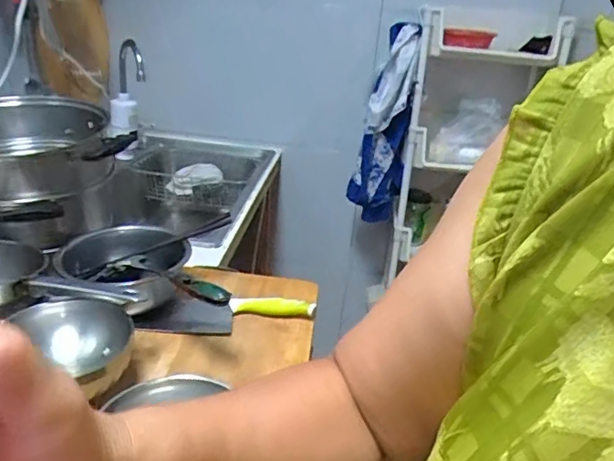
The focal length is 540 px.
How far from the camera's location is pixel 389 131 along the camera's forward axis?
132.4 centimetres

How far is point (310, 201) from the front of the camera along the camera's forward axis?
179.8 cm

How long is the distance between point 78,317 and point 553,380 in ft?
1.872

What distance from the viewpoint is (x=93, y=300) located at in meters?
0.649

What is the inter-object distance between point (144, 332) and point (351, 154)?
1.233 meters

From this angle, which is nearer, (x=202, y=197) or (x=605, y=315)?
(x=605, y=315)

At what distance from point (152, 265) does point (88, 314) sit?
0.603ft

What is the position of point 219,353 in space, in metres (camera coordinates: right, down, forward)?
(-0.115, 0.161, 0.704)

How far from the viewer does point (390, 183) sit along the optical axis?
1.378 metres

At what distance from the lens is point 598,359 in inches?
7.65

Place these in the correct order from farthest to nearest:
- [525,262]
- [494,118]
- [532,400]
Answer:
[494,118] > [525,262] > [532,400]

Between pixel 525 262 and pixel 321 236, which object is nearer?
pixel 525 262

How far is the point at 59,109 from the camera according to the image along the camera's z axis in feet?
3.220

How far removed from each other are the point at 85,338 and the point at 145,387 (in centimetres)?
14.3

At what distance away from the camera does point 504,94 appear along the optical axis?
57.04 inches

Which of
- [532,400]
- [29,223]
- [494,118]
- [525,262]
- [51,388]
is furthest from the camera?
[494,118]

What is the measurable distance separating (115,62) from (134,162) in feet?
0.890

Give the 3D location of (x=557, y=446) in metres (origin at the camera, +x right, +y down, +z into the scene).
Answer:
(0.090, 0.077, 0.194)

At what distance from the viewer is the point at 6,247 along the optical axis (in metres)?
0.753

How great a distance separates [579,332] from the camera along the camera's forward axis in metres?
0.201

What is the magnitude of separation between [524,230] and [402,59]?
110.9 cm

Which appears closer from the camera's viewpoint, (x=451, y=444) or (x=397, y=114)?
(x=451, y=444)

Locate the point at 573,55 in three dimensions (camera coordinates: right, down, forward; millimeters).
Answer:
(593, -390, 1212)
